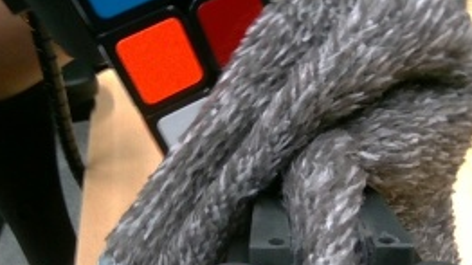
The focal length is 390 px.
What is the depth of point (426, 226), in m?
0.103
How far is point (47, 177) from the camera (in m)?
0.411
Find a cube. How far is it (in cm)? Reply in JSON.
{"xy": [163, 31], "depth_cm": 13.3}
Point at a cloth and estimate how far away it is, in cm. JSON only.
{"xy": [334, 141], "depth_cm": 8.7}
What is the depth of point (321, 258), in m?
0.072
